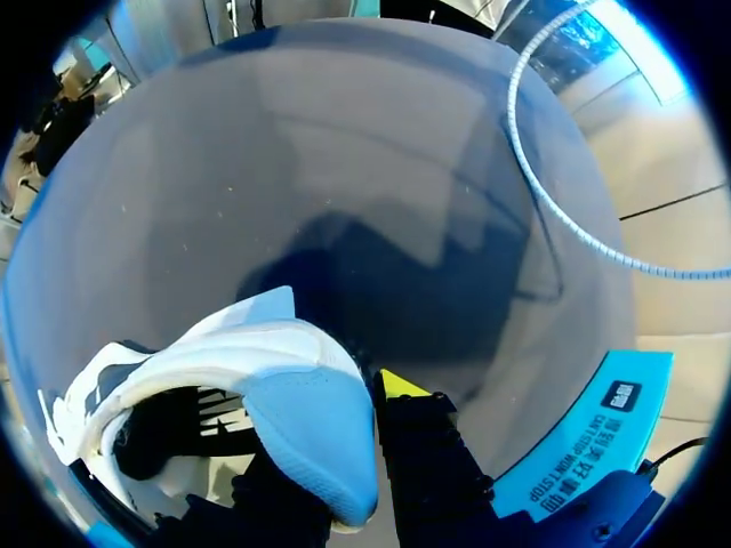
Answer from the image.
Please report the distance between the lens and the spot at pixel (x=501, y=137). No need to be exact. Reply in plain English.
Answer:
From the viewpoint of this photo, the spot at pixel (x=501, y=137) is 21 cm away.
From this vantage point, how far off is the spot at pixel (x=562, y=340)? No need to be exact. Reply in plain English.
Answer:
From the lens, the spot at pixel (x=562, y=340) is about 20 cm away.
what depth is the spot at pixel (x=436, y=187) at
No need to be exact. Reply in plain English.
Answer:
Seen from the camera, the spot at pixel (x=436, y=187) lies at a depth of 18 cm.
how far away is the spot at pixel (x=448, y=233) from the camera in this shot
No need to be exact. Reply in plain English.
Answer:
The z-distance from the camera to the spot at pixel (x=448, y=233) is 18 cm.
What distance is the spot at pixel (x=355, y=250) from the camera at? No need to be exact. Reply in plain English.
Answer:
The camera is separated from the spot at pixel (x=355, y=250) by 16 cm.
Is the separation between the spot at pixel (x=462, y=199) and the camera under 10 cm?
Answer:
No
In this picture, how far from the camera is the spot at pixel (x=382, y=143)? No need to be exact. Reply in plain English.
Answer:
The distance from the camera to the spot at pixel (x=382, y=143) is 18 cm.
